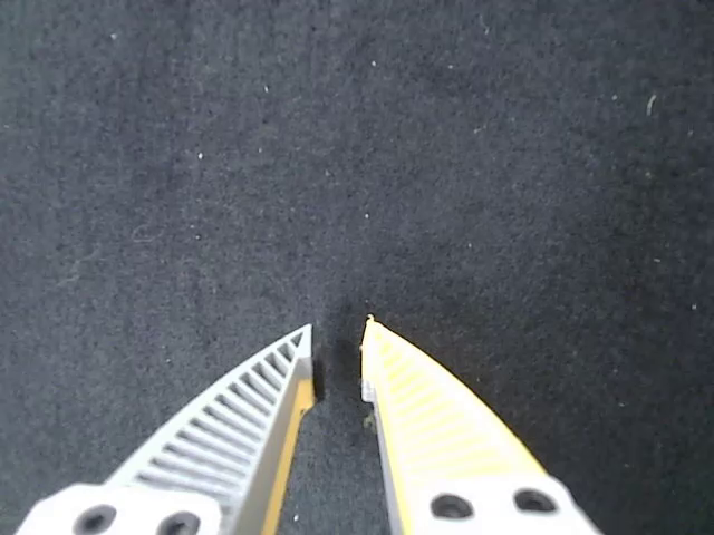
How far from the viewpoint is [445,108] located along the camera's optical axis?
118mm

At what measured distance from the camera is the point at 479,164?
11.8cm

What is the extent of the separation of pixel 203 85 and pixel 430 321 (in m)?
0.080

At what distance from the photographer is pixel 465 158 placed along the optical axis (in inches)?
4.64

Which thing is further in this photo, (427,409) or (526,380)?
(526,380)

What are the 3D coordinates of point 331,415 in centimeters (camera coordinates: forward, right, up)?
(12.7, -0.3, -3.9)

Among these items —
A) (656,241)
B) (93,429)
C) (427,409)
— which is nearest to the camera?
(427,409)

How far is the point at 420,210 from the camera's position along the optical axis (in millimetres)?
120

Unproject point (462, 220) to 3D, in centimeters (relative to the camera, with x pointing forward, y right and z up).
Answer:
(11.9, 2.8, 1.0)

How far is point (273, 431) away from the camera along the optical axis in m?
0.089

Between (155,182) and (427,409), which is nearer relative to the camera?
(427,409)

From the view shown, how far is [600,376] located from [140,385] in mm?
114

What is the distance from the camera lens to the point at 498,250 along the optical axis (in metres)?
0.119

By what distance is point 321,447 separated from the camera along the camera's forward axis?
0.128 m

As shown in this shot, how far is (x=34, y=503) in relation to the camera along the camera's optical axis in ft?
0.463

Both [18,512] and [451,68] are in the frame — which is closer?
[451,68]

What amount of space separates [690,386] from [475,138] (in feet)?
0.245

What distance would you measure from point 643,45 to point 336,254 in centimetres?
8.2

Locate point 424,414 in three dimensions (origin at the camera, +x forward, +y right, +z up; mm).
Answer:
(91, 14, -27)

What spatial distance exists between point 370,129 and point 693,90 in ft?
0.232

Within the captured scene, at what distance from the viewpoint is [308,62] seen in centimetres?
12.1

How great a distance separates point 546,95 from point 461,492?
87 mm

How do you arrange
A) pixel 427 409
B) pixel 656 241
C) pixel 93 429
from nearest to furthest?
pixel 427 409
pixel 656 241
pixel 93 429
